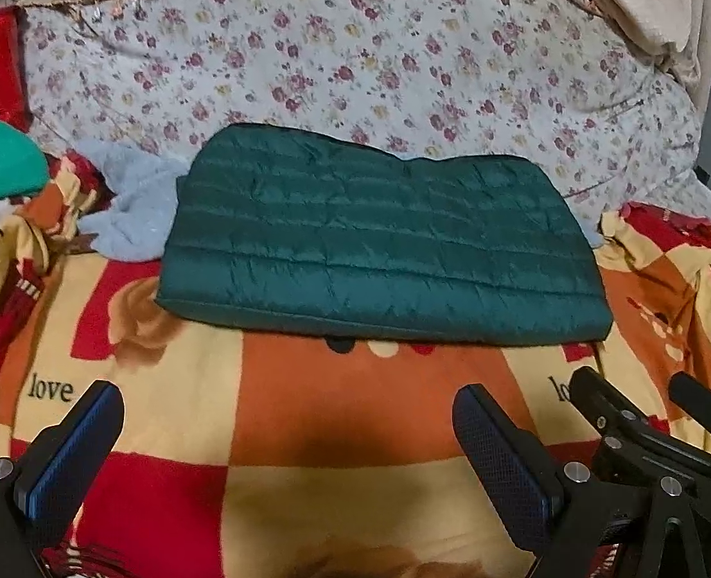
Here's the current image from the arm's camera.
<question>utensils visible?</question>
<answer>no</answer>
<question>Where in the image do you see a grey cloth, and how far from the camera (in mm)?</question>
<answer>(130, 207), 477 millimeters</answer>
